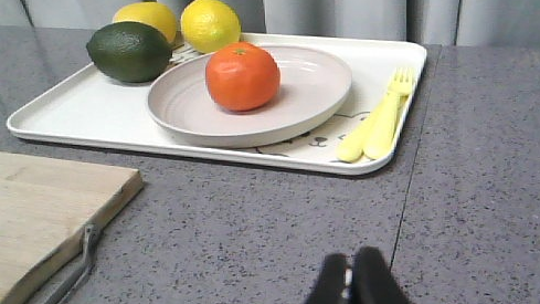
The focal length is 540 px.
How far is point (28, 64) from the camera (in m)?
0.680
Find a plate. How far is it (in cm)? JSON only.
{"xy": [316, 79], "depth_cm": 58.6}
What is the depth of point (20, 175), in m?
0.439
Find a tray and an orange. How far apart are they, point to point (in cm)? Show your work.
Tray: pixel (88, 111), depth ~ 56.1 cm
Orange: pixel (243, 75), depth ~ 50.4 cm
Difference in the image plane ~ 17.1 cm
Depth difference = 56.1 - 50.4 = 5.7 cm
Straight-line distance = sqrt(difference in the image plane**2 + depth difference**2) = sqrt(17.1**2 + 5.7**2) = 18.0 cm
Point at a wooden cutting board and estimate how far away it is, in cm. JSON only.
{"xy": [51, 197], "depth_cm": 41.1}
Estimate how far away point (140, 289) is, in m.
0.347
